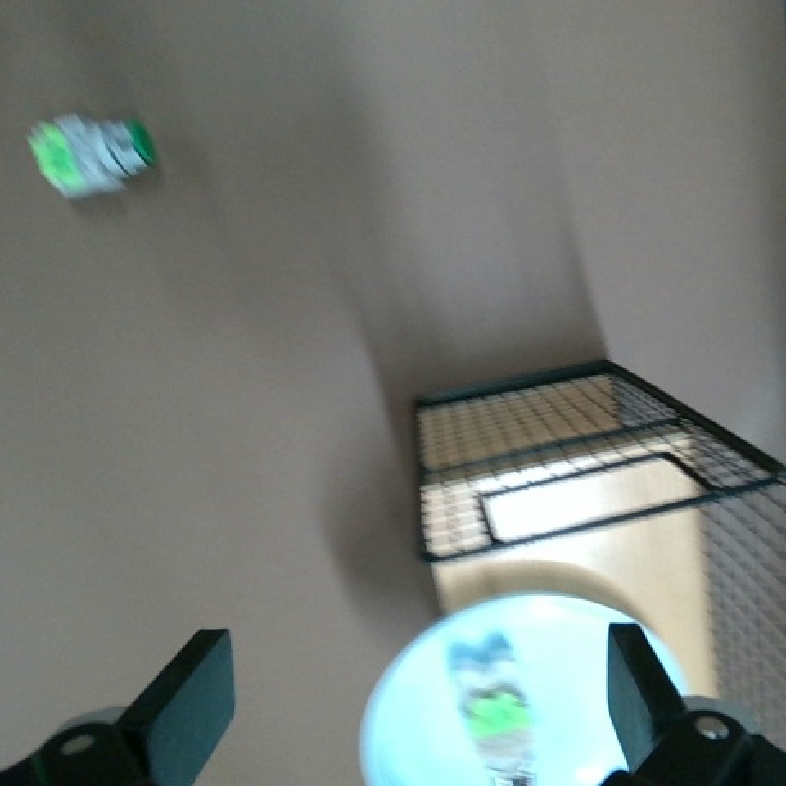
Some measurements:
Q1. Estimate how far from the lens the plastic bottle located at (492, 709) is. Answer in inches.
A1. It's roughly 13.7in from the lens.

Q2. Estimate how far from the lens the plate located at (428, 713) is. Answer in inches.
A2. It's roughly 13.6in from the lens.

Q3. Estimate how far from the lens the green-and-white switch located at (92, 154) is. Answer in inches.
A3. It's roughly 15.8in from the lens.

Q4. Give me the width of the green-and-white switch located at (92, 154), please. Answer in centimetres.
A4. roughly 5.0cm

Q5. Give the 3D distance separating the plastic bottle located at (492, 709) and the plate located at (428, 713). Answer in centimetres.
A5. 3.5cm or so.

